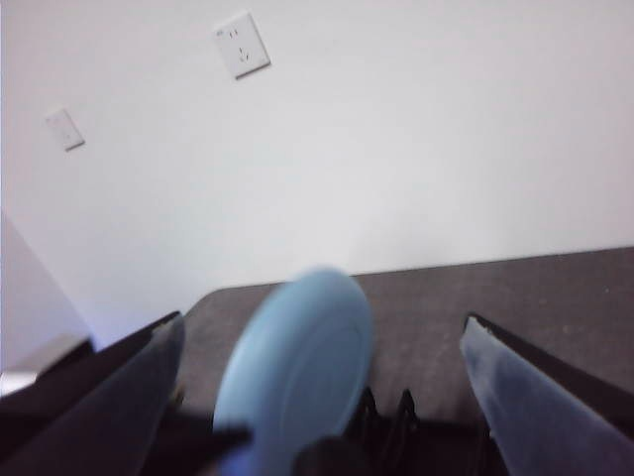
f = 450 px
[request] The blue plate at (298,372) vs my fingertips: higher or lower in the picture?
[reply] Lower
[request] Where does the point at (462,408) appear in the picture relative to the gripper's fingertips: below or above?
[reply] Below
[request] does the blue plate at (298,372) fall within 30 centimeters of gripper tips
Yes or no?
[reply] Yes
